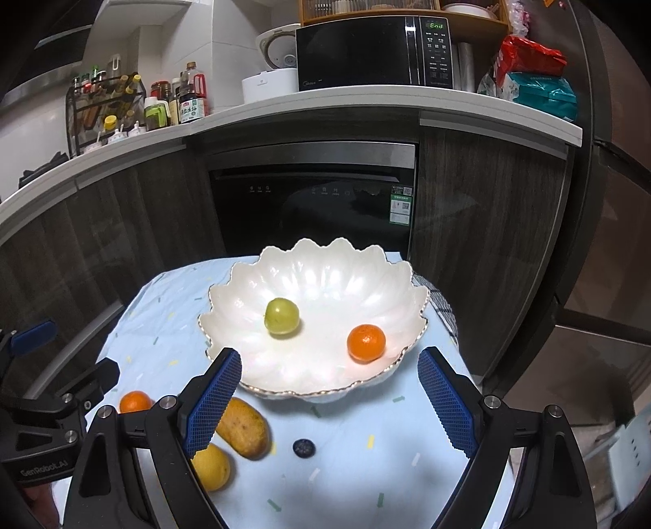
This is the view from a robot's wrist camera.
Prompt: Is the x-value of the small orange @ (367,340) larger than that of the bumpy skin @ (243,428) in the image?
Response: yes

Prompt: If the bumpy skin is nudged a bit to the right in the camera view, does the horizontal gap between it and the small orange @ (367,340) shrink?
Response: yes

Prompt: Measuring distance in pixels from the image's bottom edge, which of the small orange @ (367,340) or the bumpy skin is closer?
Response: the bumpy skin

